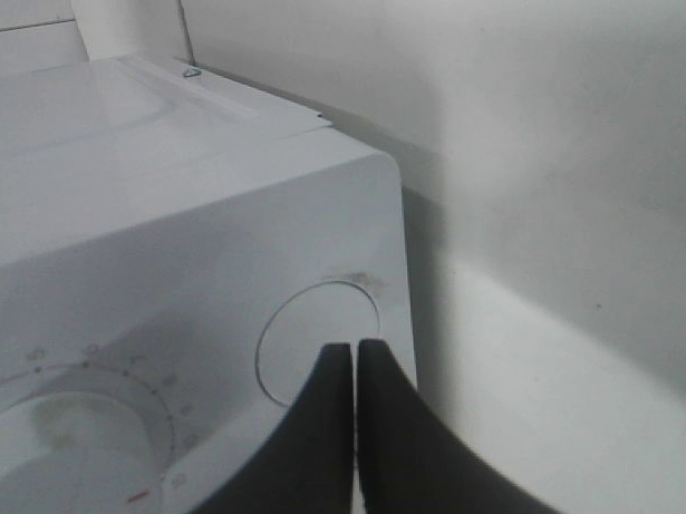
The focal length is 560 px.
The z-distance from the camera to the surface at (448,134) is 5.8in.
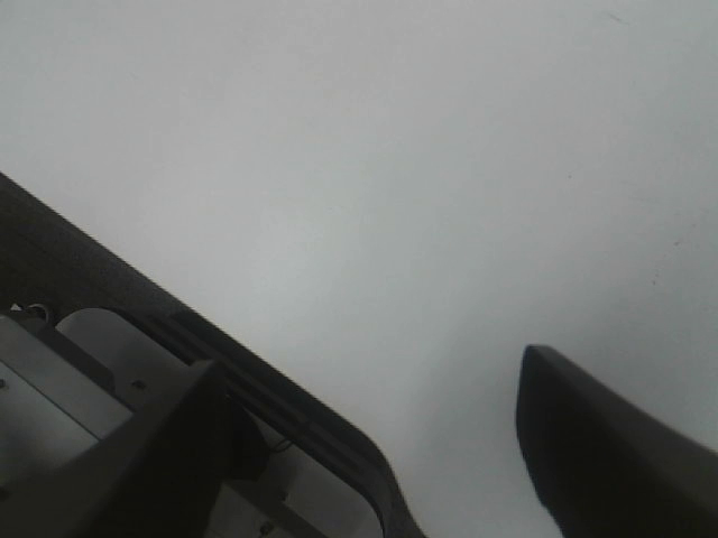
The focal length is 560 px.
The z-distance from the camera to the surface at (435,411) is 11.0in.
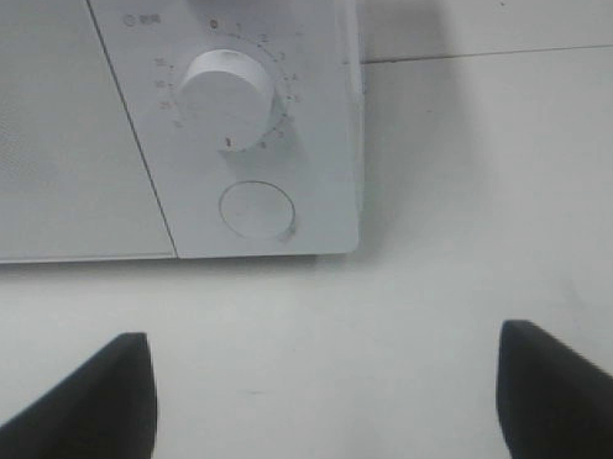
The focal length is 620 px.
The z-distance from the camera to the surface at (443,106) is 17.9in.
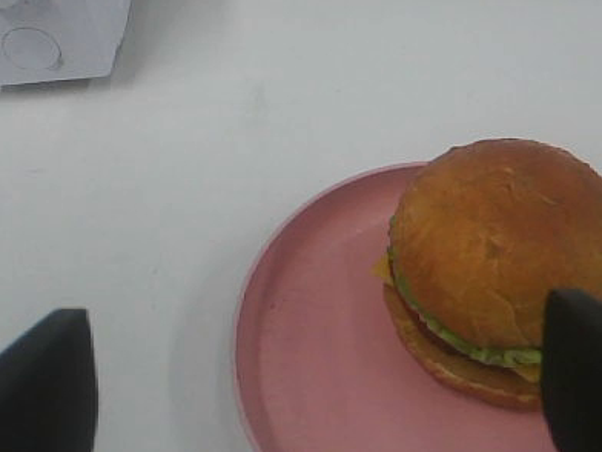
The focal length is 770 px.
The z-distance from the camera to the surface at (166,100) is 20.2in.
